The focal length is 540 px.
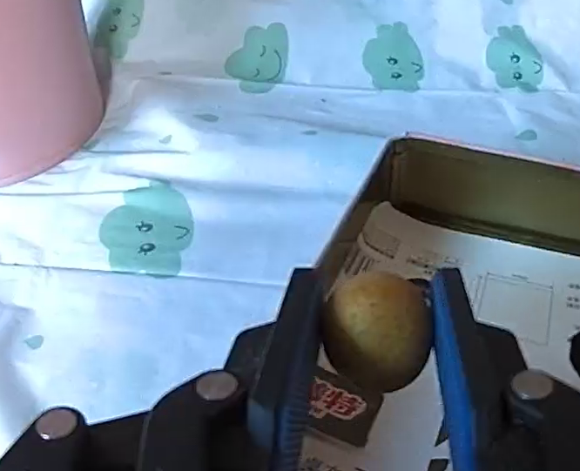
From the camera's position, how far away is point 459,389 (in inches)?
3.22

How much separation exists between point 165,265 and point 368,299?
0.439 feet

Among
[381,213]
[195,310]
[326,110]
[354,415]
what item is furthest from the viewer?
[326,110]

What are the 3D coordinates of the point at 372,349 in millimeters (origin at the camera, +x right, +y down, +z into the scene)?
(16, 24, 108)

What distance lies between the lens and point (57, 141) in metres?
0.29

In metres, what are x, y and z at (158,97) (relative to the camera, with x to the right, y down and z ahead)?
(-0.085, -0.084, 0.321)

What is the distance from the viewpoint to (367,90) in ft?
1.14

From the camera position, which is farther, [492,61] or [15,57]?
[492,61]

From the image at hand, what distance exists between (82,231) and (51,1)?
0.13 meters

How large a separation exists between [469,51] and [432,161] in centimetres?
18.4

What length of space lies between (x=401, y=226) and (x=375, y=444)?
0.11 metres

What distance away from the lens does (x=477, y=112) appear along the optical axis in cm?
32.0

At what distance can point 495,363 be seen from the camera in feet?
0.28

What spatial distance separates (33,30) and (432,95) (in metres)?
0.26

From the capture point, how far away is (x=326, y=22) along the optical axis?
363 mm

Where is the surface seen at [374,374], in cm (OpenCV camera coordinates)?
(1.7, 3.0, 11.0)

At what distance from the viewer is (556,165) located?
0.646 ft

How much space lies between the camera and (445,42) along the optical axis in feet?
1.19

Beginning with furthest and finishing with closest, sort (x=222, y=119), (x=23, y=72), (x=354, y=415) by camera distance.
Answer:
(x=222, y=119), (x=23, y=72), (x=354, y=415)

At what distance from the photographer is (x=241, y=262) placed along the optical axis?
226 mm

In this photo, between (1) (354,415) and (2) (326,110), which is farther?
(2) (326,110)

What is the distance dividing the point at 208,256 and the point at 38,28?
0.16 meters

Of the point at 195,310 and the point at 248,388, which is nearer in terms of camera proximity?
the point at 248,388
